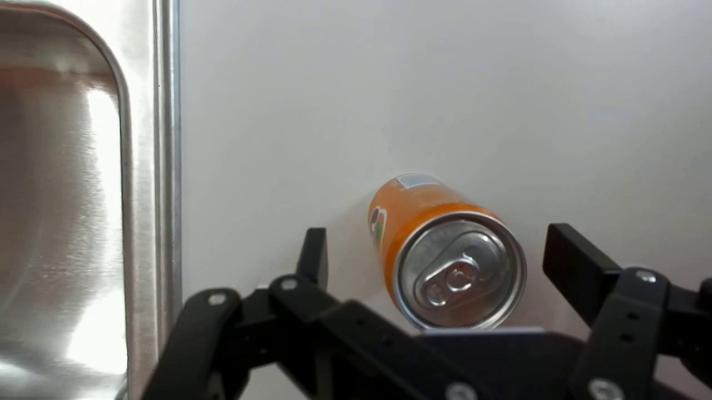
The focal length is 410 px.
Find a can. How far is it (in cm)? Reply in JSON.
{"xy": [448, 249], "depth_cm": 15.4}
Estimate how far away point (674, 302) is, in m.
0.111
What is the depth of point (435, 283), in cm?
15.6
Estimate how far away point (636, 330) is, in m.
0.087
